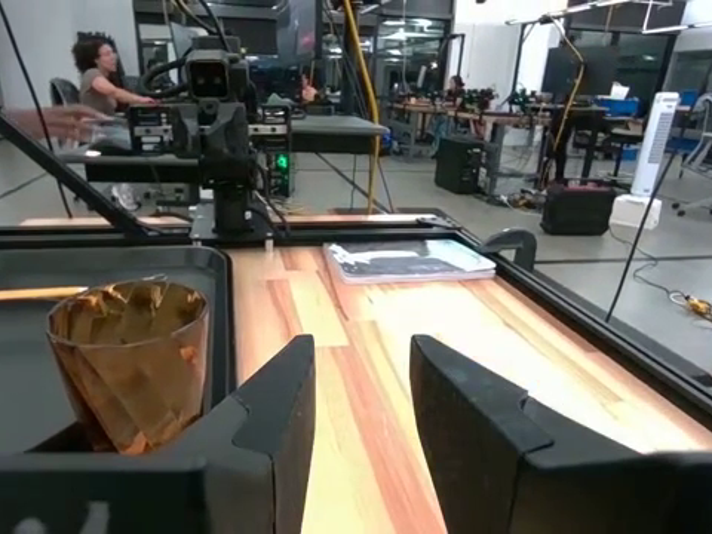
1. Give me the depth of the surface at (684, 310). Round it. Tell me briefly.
Roughly 2.8 meters from the viewpoint.
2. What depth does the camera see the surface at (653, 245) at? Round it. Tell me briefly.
Around 3.8 meters.
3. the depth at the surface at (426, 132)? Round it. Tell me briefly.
5.5 meters.
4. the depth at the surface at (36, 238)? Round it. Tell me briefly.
Its depth is about 0.6 meters.
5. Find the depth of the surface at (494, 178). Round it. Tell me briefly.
It's 4.5 meters away.
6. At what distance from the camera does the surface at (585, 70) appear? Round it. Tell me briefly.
Roughly 4.3 meters.
